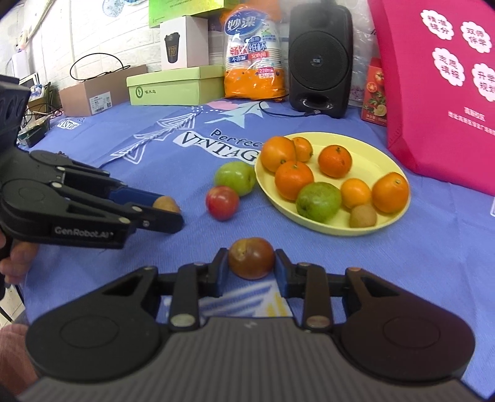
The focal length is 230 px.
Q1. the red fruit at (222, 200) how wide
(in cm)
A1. 3.0

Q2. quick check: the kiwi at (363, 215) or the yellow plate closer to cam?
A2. kiwi

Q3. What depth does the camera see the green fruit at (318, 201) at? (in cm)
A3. 19.5

